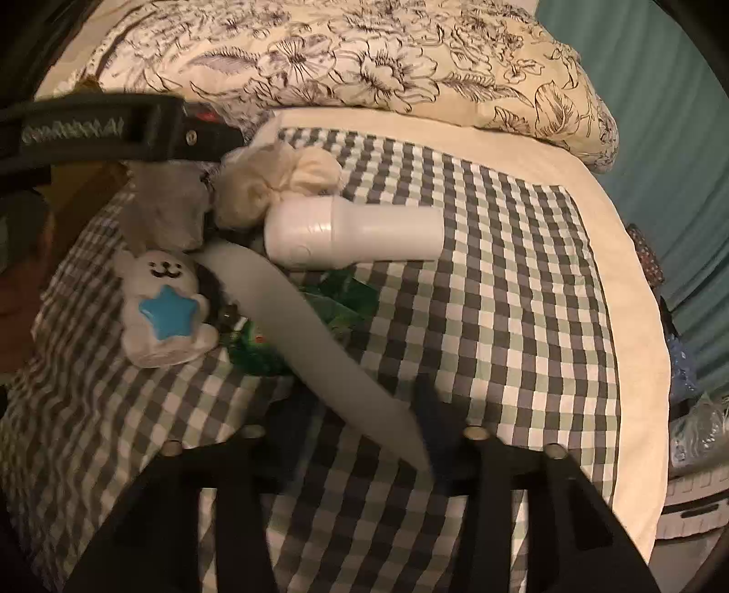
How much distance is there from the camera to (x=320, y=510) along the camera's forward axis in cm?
10.1

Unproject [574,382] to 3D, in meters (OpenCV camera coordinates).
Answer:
(0.124, 0.045, 0.127)

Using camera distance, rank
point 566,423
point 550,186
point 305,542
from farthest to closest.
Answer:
1. point 550,186
2. point 566,423
3. point 305,542

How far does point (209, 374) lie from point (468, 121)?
389 mm

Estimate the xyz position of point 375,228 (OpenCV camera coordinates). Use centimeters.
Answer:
(0.6, -4.3, 14.9)

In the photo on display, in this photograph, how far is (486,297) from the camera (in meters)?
0.159

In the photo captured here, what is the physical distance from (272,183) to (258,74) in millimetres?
262

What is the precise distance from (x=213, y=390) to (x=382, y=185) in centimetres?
18.3

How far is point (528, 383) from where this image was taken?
0.429 ft

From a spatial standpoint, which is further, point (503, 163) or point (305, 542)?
point (503, 163)

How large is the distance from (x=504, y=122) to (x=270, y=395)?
408 mm

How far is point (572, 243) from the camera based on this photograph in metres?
0.180

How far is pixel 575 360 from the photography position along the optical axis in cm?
13.4

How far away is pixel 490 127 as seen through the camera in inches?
11.96

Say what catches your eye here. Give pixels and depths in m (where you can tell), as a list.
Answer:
- long grey strip [310,334]
- plush toy [164,306]: 0.106 m
- checked cloth [500,297]: 0.159 m
- white bottle [355,237]: 0.147 m

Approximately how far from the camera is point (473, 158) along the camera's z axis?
248mm

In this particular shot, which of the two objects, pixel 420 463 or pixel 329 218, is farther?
pixel 329 218

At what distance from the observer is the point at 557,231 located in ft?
0.624
